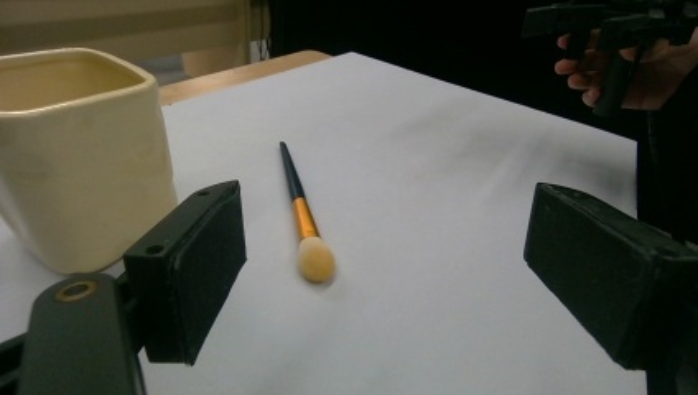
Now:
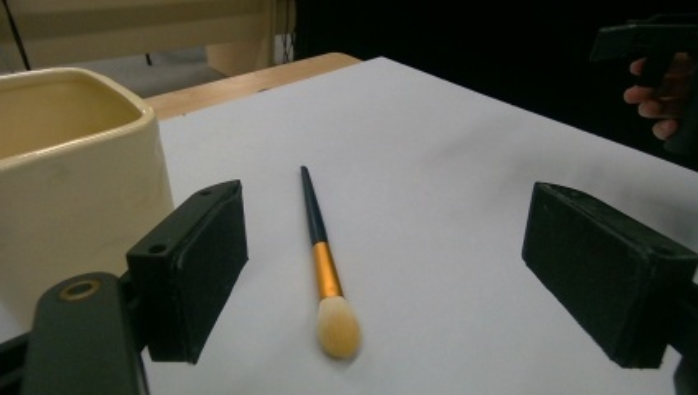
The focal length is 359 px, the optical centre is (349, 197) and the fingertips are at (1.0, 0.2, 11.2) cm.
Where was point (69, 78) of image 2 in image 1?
[78, 56]
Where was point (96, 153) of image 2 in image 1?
[111, 106]
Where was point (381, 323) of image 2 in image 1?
[353, 258]
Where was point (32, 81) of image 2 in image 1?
[46, 59]
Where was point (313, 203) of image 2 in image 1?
[292, 169]
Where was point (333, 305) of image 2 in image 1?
[311, 243]
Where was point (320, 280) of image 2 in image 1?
[299, 226]
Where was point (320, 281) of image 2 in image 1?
[299, 227]
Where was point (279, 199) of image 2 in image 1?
[261, 169]
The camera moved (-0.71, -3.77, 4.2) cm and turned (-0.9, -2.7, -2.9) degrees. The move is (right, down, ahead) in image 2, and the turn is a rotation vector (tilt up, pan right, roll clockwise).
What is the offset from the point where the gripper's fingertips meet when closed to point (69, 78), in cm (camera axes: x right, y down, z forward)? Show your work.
Match in image 1: (78, 56)
Lens distortion: small
With the camera's turn undone = (78, 56) rotated by (0.9, 2.7, 2.9) degrees = (109, 41)
Parallax in x = 109 − 69 = 40 px
Pixels from centre = 109 − 349 = -240 px
Depth = (focal length × move right − pixels from centre × move ahead) ÷ parallax = (359 × (-0.71) − (-240) × 4.2) ÷ 40 = (-254.89 − (-1008)) ÷ 40 = 753.11 ÷ 40 = 18.8 cm
Right of the camera ≈ -14.8 cm
Down from the camera ≈ -6.4 cm
From the fingertips = (right, down, depth) − fingertips = (-14.8, -6.4, 18.8) − (1.0, 0.2, 11.2) = (-15.8, -6.6, 7.6) cm
Between the fingers? no
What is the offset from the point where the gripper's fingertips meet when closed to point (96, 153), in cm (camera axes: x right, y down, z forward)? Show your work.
Match in image 1: (111, 106)
Lens distortion: small
With the camera's turn undone = (111, 106) rotated by (0.9, 2.7, 2.9) degrees = (139, 91)
Parallax in y = 91 − 153 = -62 px
Pixels from centre = 91 − 197 = -106 px
Depth = (focal length × move down − pixels from centre × move ahead) ÷ parallax = (359 × (-3.77) − (-106) × 4.2) ÷ (-62) = (-1353.43 − (-445.2)) ÷ (-62) = -908.23 ÷ (-62) = 14.6 cm
Right of the camera = (x − centre x) × depth ÷ focal length = (96 − 349) × 14.6 ÷ 359 = -10.3 cm
Down from the camera = (y − centre y) × depth ÷ focal length = (153 − 197) × 14.6 ÷ 359 = -1.8 cm
From the fingertips = (right, down, depth) − fingertips = (-10.3, -1.8, 14.6) − (1.0, 0.2, 11.2) = (-11.3, -2.0, 3.4) cm
Between the fingers? no
